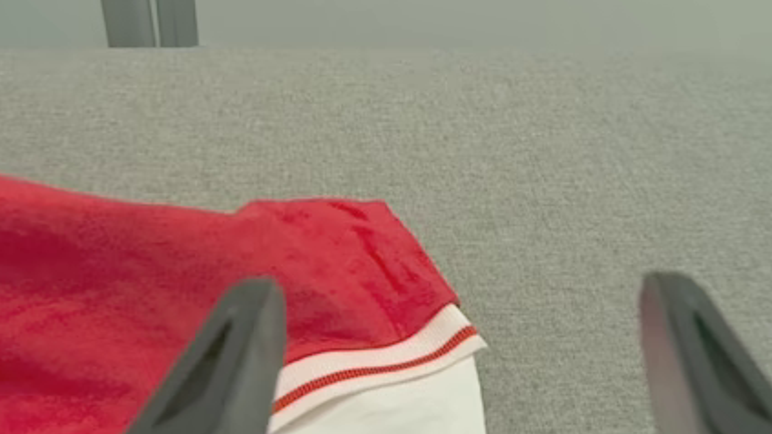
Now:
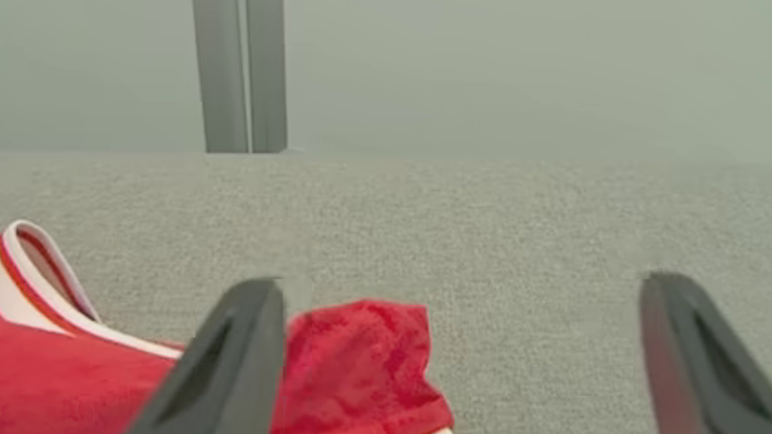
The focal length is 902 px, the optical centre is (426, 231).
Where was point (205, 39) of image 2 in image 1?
out of view
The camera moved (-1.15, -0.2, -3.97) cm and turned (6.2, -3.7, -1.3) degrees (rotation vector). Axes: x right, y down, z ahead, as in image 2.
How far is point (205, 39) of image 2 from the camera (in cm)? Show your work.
In image 1: out of view, so can't triangulate
Depth ≈ 76.4 cm
